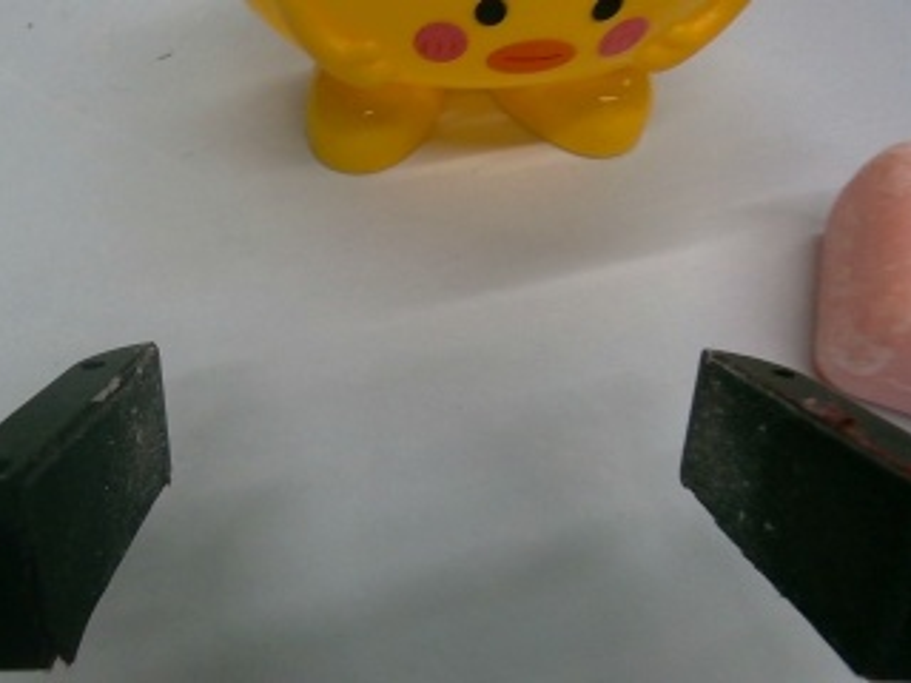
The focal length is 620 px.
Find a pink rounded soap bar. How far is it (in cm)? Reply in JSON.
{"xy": [901, 286], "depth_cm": 10.8}
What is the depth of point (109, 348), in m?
0.130
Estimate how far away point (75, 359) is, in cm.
12.8
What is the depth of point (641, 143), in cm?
16.1
